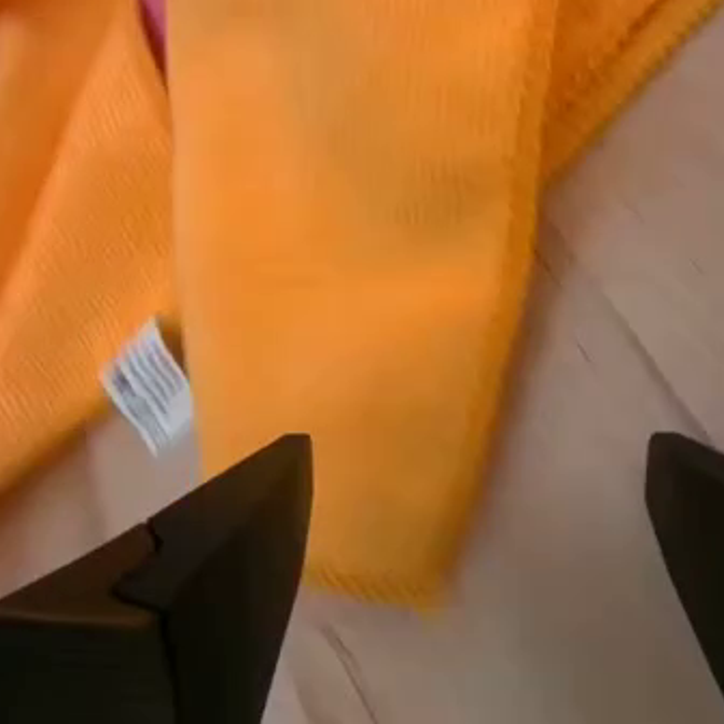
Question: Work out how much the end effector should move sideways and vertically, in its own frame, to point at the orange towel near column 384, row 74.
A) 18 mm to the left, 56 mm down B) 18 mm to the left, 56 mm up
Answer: B)

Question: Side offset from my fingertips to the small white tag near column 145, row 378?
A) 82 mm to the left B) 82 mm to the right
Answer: A)

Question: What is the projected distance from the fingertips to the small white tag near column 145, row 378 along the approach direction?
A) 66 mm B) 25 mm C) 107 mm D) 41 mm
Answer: A)

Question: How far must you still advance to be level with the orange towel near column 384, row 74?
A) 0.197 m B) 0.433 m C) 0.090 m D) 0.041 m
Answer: D)

